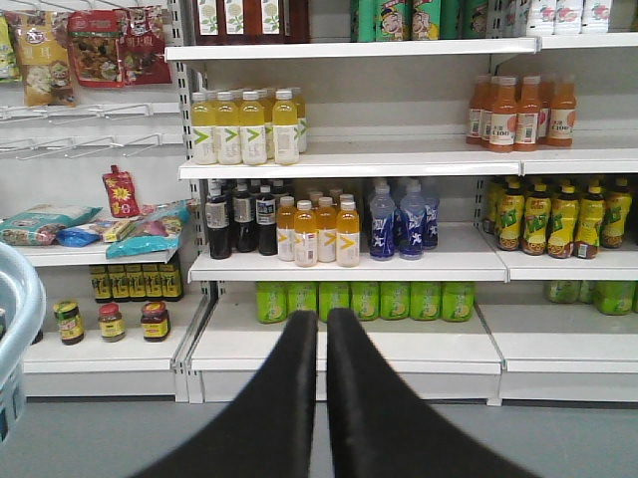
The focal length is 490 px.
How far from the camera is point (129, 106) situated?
5.113ft

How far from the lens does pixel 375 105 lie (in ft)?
4.972

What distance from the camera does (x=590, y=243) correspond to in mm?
1380

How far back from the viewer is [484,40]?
114.6 centimetres

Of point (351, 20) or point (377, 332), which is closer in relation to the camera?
point (351, 20)

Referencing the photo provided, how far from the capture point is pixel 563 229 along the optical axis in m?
1.376

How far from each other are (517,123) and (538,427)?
2.758 ft

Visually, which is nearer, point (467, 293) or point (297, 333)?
point (297, 333)

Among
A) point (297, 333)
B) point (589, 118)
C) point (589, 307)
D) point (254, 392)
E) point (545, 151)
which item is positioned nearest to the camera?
point (254, 392)

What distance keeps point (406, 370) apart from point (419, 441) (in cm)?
142.0

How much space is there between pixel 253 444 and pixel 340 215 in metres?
1.297

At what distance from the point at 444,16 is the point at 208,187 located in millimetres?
839

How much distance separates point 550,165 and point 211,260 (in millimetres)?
968

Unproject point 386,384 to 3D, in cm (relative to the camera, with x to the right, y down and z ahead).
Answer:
(1.2, 2.7, 8.3)

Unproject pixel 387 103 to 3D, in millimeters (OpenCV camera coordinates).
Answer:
(219, -370, 1513)

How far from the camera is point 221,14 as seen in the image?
122.8cm

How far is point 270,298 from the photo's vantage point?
1.556 meters

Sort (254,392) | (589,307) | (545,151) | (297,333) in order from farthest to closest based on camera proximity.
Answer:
(589,307) → (545,151) → (297,333) → (254,392)

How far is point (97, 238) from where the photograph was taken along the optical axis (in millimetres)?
1467

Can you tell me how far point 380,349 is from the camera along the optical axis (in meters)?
1.462

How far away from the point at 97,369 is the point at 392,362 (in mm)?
851

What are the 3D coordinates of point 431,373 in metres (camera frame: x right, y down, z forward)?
(0.329, 0.431, 1.413)

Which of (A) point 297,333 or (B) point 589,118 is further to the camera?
(B) point 589,118
